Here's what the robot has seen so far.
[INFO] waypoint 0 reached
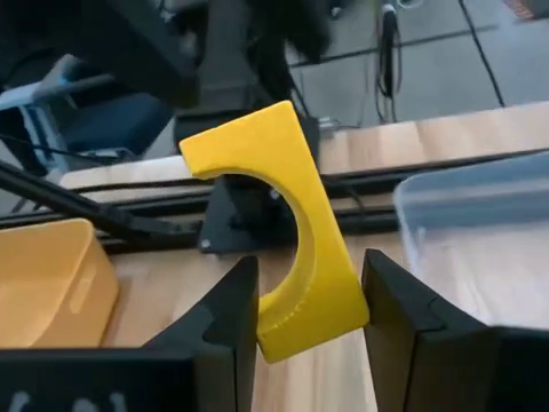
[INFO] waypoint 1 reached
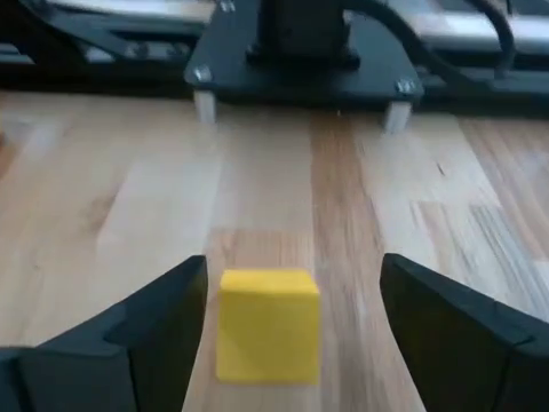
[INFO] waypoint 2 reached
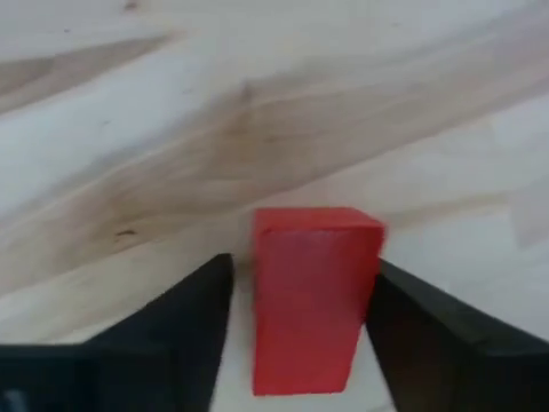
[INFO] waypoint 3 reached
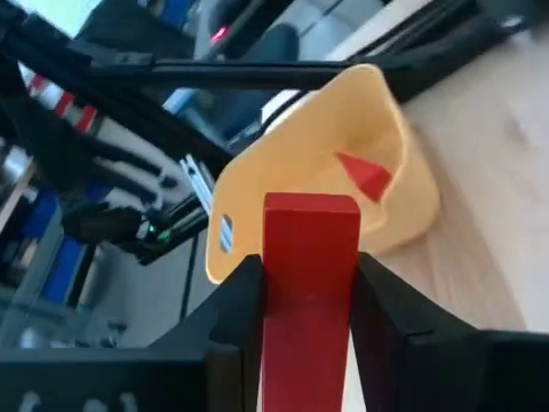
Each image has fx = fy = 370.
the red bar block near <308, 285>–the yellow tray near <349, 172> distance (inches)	10
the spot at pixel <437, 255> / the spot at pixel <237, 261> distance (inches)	7
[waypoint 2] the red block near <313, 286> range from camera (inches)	3
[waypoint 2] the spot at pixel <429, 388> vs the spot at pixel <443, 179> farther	spot at pixel <443, 179>
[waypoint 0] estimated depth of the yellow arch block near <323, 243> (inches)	4
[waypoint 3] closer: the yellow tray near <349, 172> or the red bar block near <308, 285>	red bar block
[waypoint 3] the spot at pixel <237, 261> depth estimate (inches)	14
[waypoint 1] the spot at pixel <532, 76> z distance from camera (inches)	9
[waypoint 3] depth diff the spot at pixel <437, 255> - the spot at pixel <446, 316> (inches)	8
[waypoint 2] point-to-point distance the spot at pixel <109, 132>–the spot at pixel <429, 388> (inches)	4
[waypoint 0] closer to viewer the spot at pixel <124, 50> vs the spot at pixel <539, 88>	spot at pixel <124, 50>
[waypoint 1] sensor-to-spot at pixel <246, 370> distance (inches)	4
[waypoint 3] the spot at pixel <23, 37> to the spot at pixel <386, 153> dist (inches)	14
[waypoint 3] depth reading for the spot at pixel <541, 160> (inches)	10
